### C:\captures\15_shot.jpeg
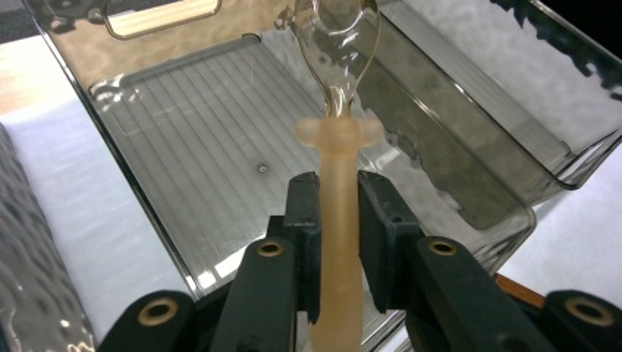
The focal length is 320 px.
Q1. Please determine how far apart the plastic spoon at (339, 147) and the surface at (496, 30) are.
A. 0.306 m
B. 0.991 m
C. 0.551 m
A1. A

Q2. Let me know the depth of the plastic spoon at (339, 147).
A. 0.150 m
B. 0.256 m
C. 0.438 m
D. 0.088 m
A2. D

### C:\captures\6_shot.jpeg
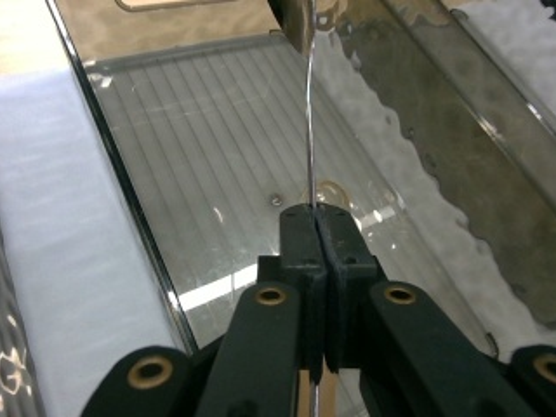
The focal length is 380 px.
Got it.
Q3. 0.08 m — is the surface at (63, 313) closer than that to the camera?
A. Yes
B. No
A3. B

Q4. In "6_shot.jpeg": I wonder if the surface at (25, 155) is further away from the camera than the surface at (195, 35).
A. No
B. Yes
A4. A

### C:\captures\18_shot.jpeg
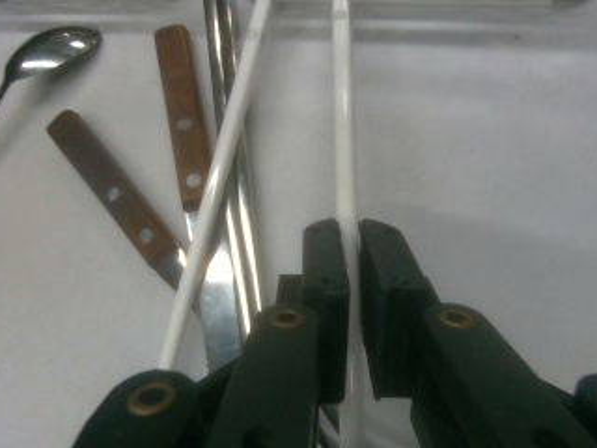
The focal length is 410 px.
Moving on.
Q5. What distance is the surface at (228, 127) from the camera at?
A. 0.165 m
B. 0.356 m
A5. A

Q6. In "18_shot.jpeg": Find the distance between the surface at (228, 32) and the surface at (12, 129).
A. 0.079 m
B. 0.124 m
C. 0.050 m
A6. B

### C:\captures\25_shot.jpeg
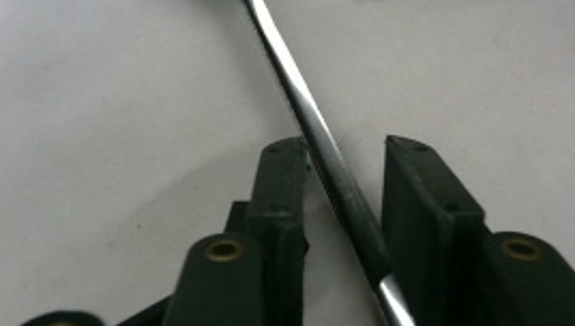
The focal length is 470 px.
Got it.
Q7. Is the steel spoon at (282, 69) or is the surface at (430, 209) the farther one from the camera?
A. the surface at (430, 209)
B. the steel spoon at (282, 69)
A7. B

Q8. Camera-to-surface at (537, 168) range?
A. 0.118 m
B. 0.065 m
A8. A

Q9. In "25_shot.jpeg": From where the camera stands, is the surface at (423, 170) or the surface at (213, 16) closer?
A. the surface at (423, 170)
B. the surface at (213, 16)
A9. A

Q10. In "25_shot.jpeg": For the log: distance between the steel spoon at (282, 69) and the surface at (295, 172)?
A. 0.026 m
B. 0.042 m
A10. B

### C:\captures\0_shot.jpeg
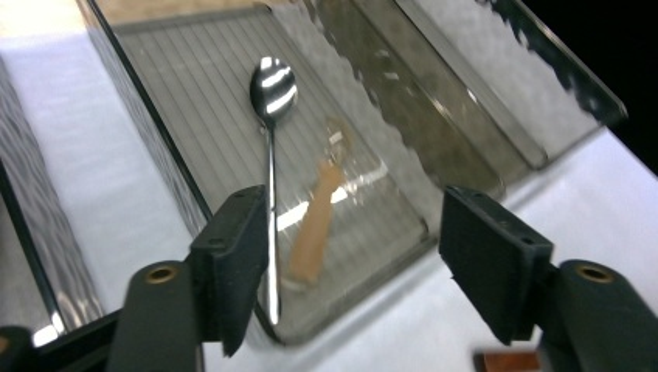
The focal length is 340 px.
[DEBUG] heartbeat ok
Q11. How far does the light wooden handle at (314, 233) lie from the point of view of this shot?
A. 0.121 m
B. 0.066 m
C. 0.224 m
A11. C

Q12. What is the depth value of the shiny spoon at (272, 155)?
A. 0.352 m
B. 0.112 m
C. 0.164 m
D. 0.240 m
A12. D

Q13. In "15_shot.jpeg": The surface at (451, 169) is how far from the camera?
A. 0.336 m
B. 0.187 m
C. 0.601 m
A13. B

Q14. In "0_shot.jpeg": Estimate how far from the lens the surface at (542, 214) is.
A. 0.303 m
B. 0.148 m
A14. A

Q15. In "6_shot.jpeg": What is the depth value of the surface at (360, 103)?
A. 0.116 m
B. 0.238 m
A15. B

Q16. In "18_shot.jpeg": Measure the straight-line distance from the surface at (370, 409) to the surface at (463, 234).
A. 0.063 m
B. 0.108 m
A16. A

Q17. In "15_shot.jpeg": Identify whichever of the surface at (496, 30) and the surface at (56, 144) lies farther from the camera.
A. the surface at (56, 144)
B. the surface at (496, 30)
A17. B

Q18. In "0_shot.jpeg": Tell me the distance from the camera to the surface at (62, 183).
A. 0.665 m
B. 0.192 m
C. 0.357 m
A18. B

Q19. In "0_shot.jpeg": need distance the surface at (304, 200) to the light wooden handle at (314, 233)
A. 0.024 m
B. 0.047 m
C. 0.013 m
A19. A

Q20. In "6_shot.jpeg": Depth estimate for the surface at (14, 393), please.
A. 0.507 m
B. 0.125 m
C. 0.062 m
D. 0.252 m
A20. B

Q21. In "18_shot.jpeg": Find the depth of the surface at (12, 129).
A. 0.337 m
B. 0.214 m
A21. B

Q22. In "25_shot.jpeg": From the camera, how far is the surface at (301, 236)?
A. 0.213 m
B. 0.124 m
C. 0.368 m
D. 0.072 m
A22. D

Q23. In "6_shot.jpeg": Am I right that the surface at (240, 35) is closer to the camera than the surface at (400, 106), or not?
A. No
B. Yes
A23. A

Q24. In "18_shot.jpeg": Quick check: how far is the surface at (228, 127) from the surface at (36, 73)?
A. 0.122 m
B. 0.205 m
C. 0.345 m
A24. A

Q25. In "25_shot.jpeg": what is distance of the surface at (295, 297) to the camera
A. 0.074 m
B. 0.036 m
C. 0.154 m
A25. A

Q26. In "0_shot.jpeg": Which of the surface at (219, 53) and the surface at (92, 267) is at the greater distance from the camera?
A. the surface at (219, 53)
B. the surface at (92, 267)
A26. A

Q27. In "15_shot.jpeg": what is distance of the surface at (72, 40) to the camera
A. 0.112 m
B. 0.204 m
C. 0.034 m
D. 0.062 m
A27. B

